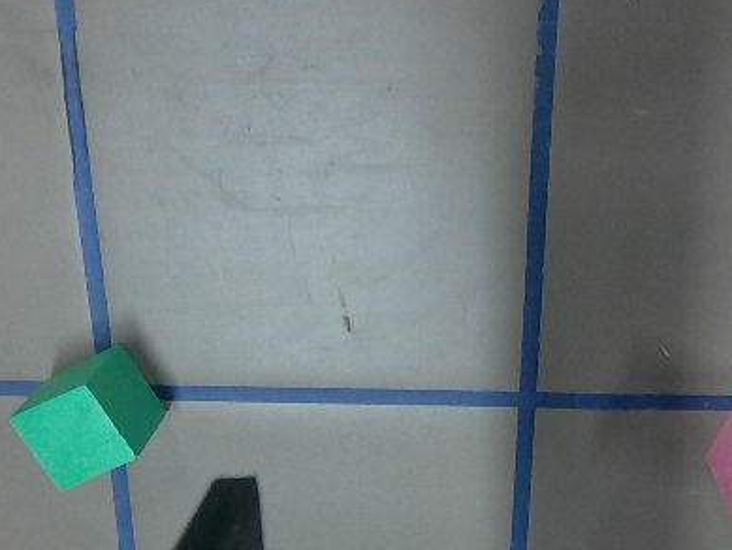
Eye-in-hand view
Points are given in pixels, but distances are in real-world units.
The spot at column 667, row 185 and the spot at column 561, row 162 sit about 6 centimeters from each other.
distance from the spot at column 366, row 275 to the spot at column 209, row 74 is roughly 13 centimeters
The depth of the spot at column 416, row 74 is 44 centimeters.
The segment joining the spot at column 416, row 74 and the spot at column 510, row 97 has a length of 5 centimeters.
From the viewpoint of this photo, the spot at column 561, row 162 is 45 centimeters away.
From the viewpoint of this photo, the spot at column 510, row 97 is 44 centimeters away.
